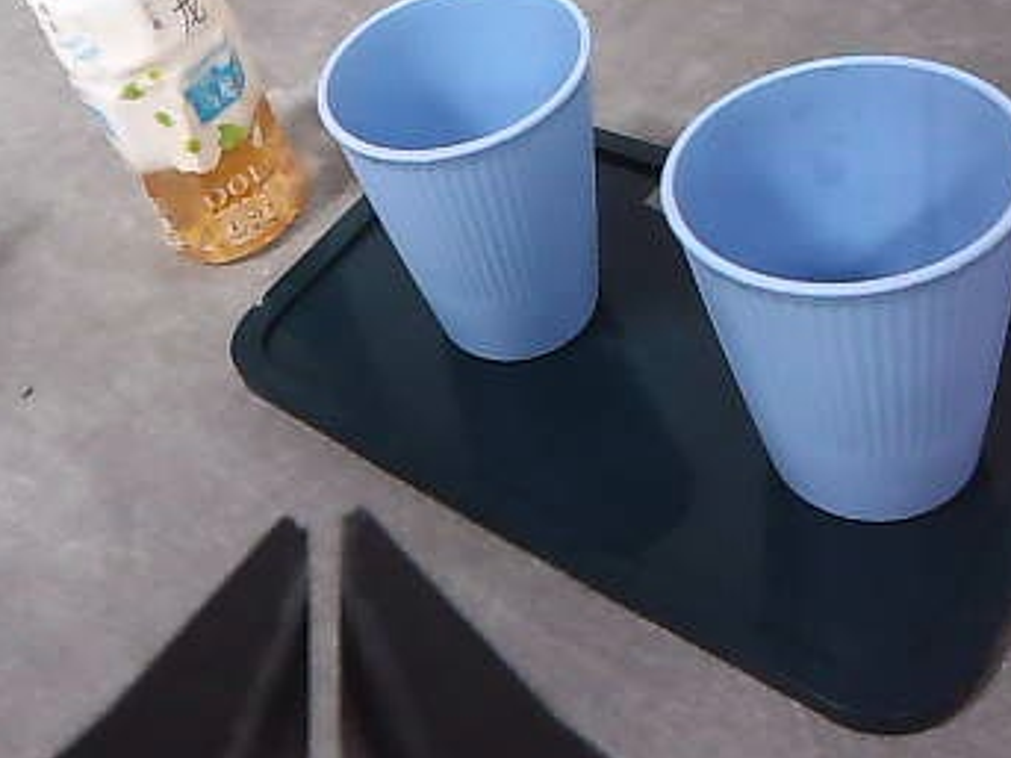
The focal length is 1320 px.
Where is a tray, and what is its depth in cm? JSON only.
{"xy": [646, 482], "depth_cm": 38.5}
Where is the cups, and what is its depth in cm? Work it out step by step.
Pixel: (464, 166)
Endpoints: (355, 176), (593, 166)
Size in the image = √((593 - 355)² + (176 - 166)²) = 238 px
True size ≈ 7.0 cm
Distance from the camera = focal length × true size / size in the image = 1320 × 7.0 / 238 = 38.8 cm
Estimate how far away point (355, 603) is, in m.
0.102
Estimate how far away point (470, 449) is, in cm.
41.3
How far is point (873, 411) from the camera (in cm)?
31.7
